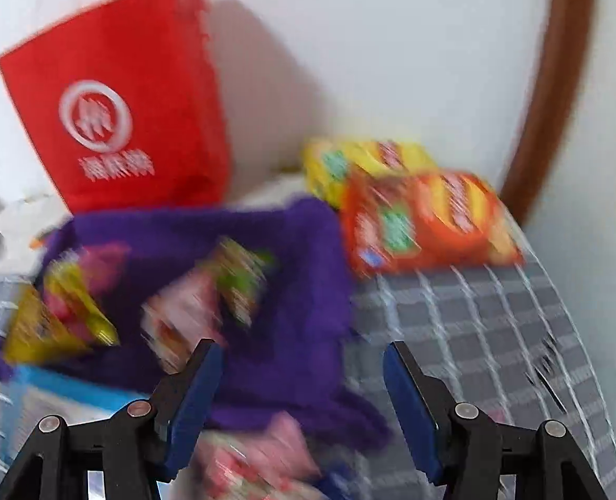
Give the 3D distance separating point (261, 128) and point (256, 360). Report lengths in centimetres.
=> 31.0 centimetres.
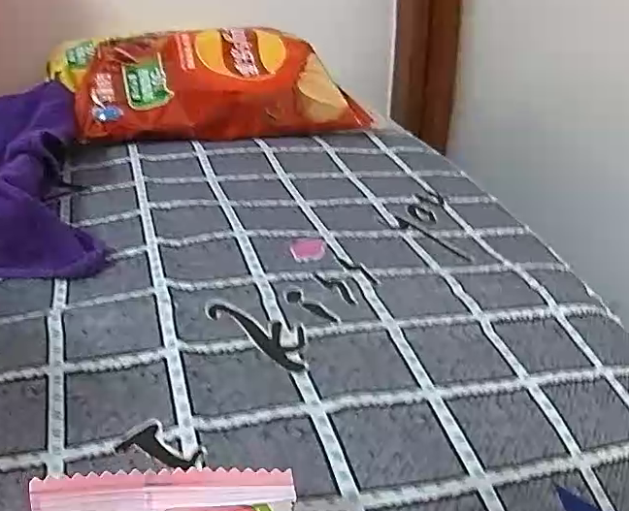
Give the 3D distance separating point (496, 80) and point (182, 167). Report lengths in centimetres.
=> 34.7 centimetres.
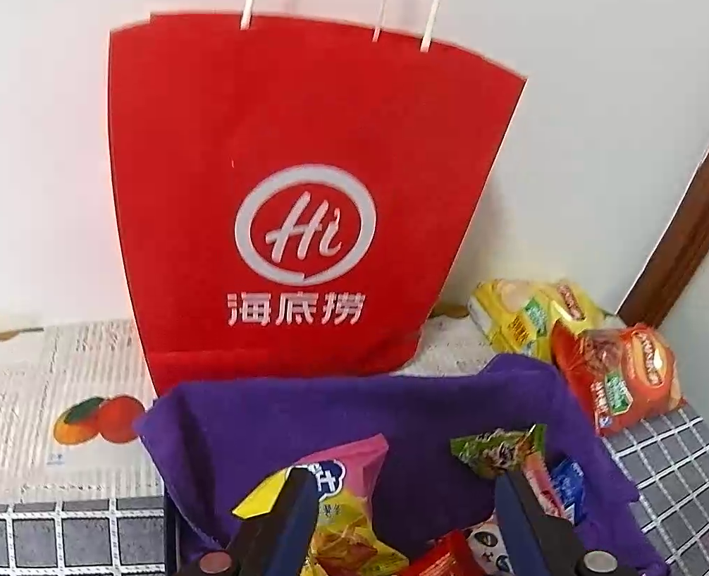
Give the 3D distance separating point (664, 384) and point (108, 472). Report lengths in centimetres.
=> 53.7 centimetres.
